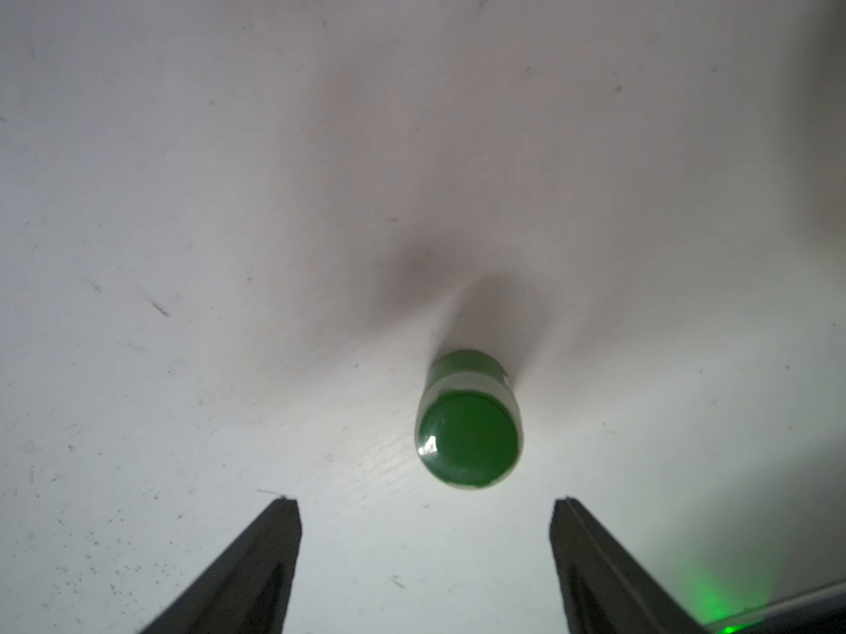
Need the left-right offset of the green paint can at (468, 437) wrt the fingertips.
right: 13 mm
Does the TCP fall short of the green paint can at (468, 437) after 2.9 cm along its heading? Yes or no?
no
